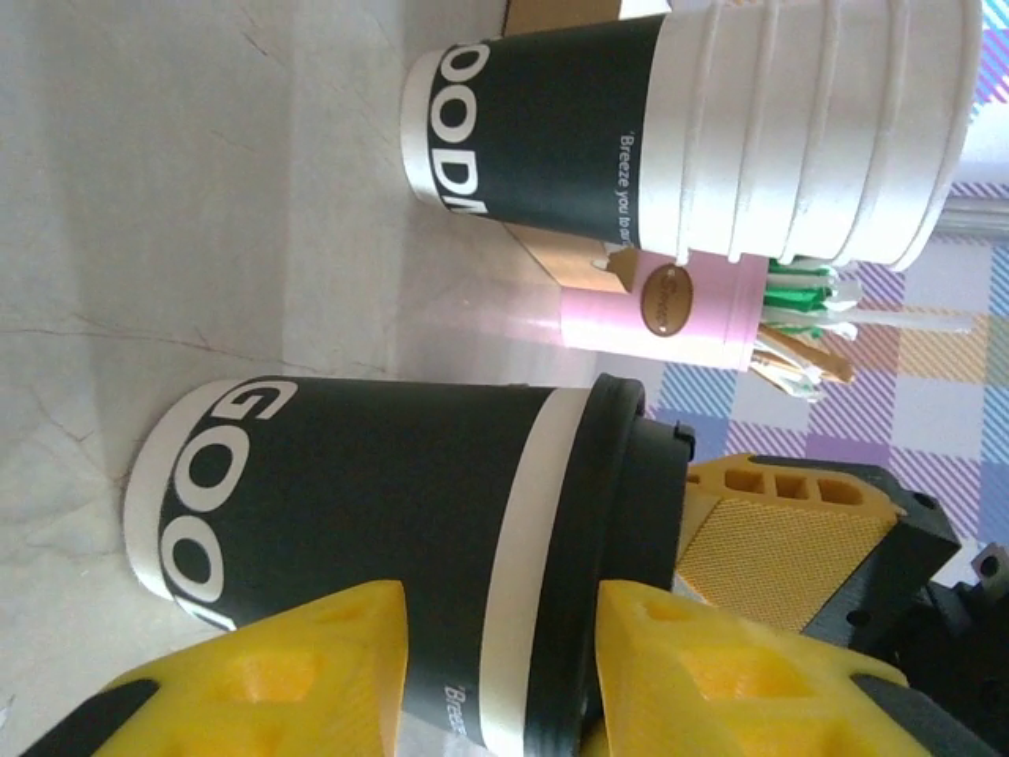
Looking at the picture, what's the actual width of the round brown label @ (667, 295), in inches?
1.5 in
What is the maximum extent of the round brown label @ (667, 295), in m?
0.057 m
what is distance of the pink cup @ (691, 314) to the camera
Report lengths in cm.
48.9 cm
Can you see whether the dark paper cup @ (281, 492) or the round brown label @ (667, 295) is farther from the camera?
the round brown label
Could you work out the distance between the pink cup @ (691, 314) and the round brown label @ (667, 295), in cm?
2.4 cm
